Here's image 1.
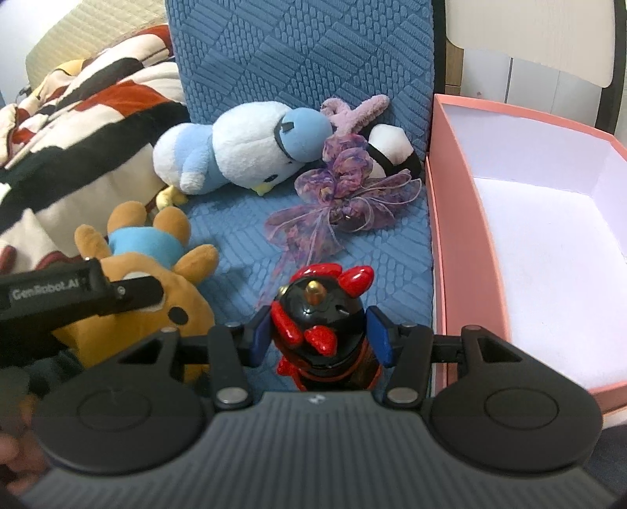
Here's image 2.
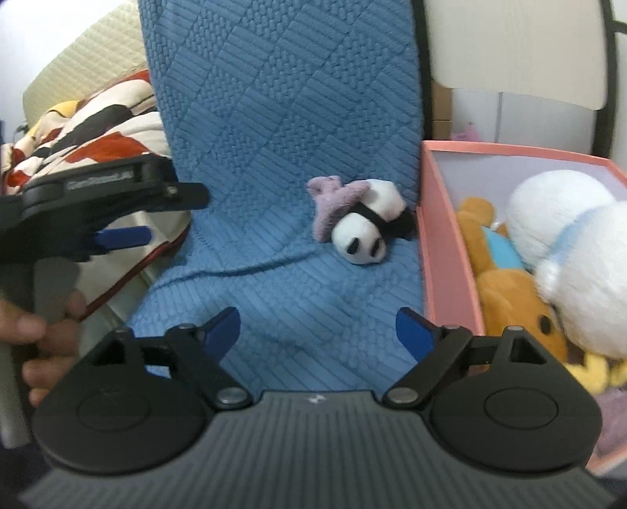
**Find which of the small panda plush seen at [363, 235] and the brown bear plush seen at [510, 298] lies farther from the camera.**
the small panda plush

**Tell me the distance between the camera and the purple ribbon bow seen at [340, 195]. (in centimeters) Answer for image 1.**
about 28.8 cm

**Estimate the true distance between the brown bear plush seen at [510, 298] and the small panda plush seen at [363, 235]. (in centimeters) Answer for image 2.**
about 17.6 cm

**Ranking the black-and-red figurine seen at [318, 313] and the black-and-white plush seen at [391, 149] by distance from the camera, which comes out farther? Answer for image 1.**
the black-and-white plush

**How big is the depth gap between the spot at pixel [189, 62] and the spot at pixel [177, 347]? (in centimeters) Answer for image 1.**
about 24.7 cm

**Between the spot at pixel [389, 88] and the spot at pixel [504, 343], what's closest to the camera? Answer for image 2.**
the spot at pixel [504, 343]

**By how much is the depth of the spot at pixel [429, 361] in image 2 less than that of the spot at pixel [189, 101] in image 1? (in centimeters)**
29.9 cm

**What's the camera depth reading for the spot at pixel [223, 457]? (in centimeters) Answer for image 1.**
about 4.0 cm

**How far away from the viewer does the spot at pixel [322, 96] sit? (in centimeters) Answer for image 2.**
about 27.6 cm

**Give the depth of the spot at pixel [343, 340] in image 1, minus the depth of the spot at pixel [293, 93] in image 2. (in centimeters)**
-15.9 cm

